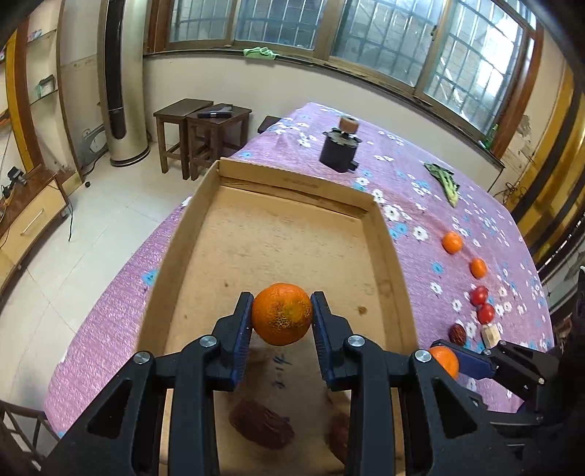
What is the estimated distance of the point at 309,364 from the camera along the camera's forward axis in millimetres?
157

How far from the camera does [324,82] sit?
1.093 metres

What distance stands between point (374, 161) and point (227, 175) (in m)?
0.339

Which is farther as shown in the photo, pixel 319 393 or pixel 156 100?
pixel 156 100

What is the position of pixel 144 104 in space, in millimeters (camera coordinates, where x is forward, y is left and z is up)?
(1374, 1255, 1153)

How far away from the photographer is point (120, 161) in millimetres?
1361

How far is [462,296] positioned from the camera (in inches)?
9.94

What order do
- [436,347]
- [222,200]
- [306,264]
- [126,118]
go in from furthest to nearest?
[126,118], [222,200], [306,264], [436,347]

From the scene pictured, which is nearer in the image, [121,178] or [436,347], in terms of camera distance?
[436,347]

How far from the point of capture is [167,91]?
128.4cm

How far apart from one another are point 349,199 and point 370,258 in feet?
0.258

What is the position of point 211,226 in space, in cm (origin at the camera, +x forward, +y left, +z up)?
(21.9, 8.3, 1.2)

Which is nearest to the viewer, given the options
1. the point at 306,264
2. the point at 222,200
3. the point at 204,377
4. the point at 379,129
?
the point at 204,377

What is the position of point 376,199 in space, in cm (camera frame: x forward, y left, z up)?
(32.7, -12.9, 5.8)

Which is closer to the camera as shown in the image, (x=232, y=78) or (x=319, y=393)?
(x=319, y=393)

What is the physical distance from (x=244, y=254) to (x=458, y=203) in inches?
20.88

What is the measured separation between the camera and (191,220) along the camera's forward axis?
19.1 cm

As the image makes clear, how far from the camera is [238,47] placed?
1074 millimetres

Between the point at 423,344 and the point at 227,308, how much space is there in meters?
0.205

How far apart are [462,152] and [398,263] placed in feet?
4.705

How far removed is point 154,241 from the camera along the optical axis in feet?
0.655

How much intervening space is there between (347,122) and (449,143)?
1236mm

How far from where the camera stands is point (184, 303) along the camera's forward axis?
0.531ft
